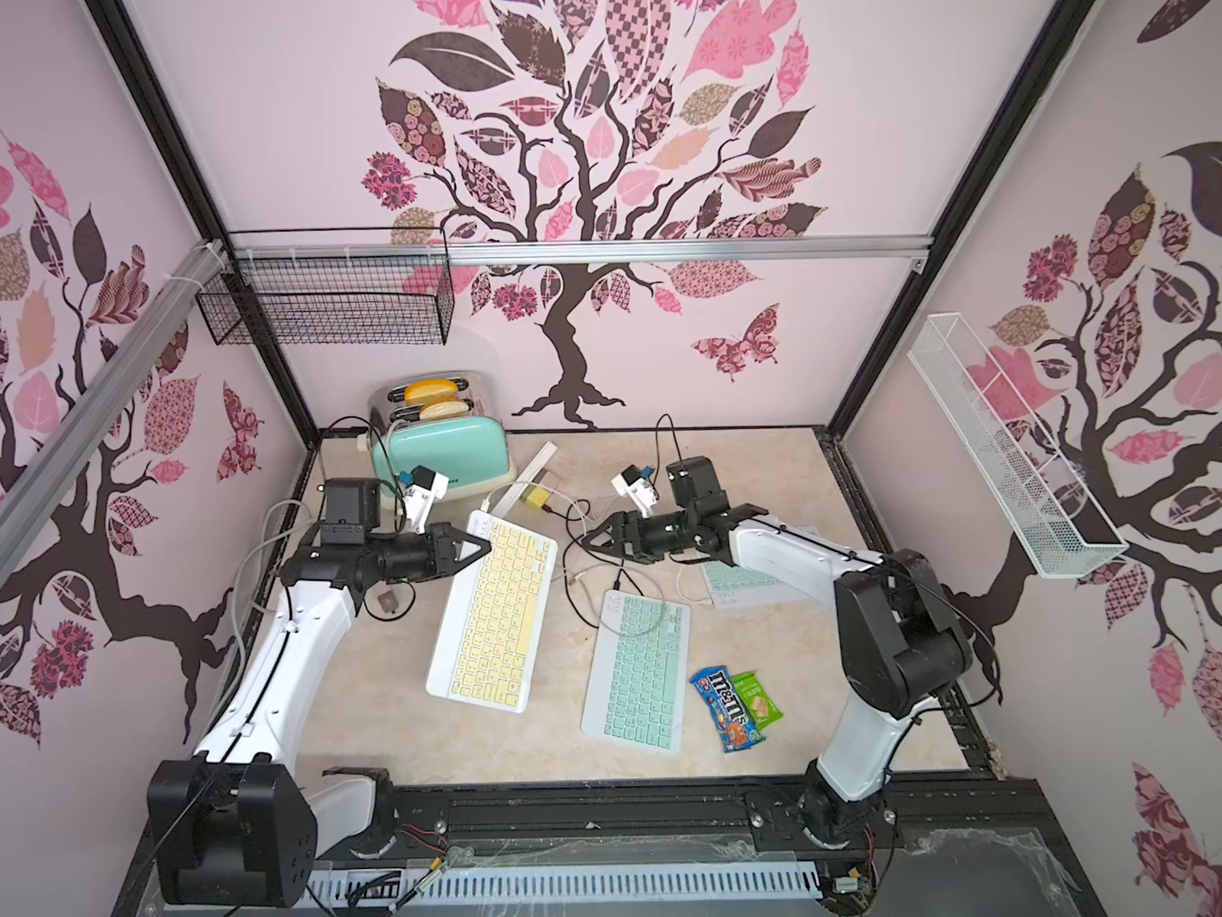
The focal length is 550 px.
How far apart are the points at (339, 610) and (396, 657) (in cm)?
41.6
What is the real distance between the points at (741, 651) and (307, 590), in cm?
69.0
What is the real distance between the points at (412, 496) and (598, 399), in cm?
60.8
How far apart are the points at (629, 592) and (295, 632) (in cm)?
61.1
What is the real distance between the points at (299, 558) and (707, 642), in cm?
65.5
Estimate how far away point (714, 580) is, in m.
0.996
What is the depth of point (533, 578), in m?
0.796
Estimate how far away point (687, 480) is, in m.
0.766
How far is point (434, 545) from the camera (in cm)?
67.5
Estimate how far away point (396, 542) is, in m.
0.678
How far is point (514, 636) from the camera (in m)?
0.763
